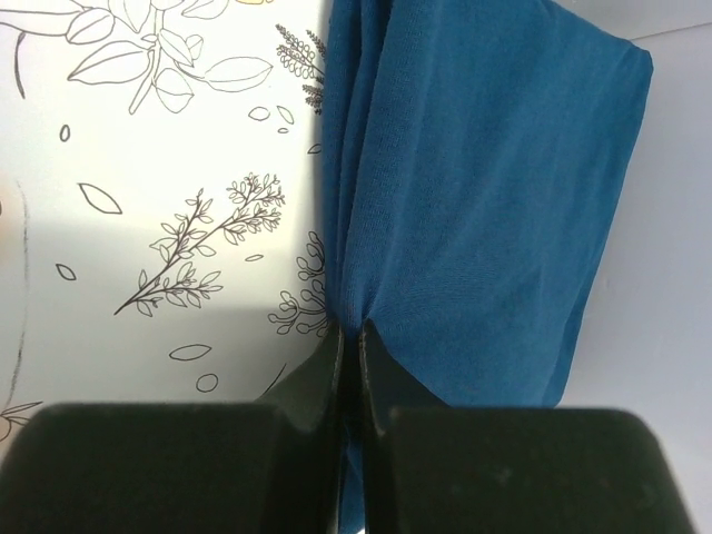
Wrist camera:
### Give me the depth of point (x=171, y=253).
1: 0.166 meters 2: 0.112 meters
2

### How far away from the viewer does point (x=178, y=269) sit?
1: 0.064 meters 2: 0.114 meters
2

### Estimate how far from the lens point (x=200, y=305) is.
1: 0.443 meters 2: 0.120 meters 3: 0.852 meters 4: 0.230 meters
2

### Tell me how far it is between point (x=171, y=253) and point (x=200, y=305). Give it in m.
0.017 meters

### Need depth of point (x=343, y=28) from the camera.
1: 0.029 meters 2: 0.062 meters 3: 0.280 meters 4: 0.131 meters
4

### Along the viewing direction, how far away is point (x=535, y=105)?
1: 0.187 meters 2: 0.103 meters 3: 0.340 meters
1

